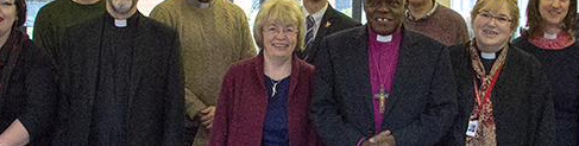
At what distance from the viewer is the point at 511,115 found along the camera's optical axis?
111 inches

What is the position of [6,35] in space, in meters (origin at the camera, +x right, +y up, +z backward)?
(-1.22, 0.16, -2.86)

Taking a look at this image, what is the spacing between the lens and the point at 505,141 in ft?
9.20

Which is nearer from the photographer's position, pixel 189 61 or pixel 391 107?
pixel 391 107

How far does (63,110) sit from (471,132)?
1.73 metres

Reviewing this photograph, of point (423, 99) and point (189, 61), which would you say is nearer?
point (423, 99)

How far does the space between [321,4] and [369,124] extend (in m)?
1.16

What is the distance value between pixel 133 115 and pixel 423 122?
122 centimetres

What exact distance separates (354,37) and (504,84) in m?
0.66

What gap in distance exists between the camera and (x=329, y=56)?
275 cm

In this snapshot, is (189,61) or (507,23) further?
(189,61)

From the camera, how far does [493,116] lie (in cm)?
282

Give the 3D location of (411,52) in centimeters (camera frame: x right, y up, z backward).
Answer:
(49, 8, -271)

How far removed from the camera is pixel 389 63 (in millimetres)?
2745

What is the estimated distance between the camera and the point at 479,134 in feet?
9.23

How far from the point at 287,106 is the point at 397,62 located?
1.58ft

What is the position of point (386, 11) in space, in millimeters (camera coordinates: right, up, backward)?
(389, 247, -2679)

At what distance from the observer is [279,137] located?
2.74 meters

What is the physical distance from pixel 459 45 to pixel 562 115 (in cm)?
58

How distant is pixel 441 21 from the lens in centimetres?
371

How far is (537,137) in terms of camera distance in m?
2.84
